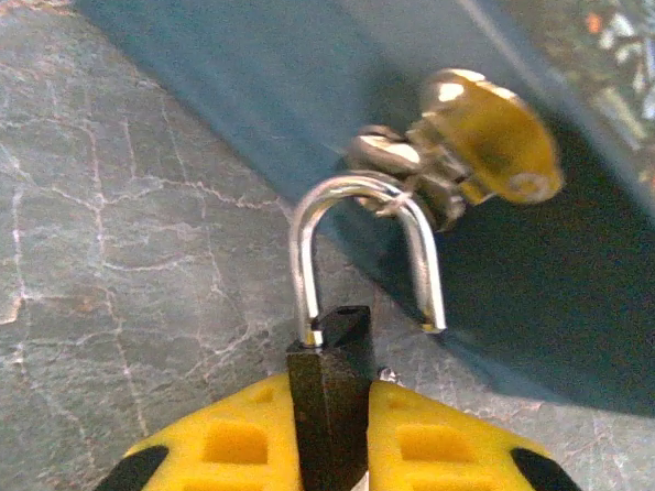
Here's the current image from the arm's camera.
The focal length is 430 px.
So which is further, the spot at pixel (239, 185) or the shackle seen at (356, 188)?
=> The spot at pixel (239, 185).
Where along the depth axis is the padlock seen at (331, 348), counting from the camera? Measure in inches. Roughly is fine.
=> 3 inches.
From where this photo was taken, how far away is the brass fitting seen at (488, 144)? Measure in inches. Roughly is fine.
=> 2 inches.
Can you tell how far the spot at pixel (251, 449) is from the camera? Measure in inches. Roughly is fine.
=> 3 inches.
Tell me the distance from the camera to the spot at pixel (52, 191). Measure in inches. Roughly is fine.
=> 4 inches.
Which one is farther, camera-wise: the spot at pixel (318, 421) or the spot at pixel (221, 131)?
=> The spot at pixel (221, 131).
Estimate the camera's range to the spot at pixel (226, 362). Measure in inches. Roughly is fine.
=> 4 inches.
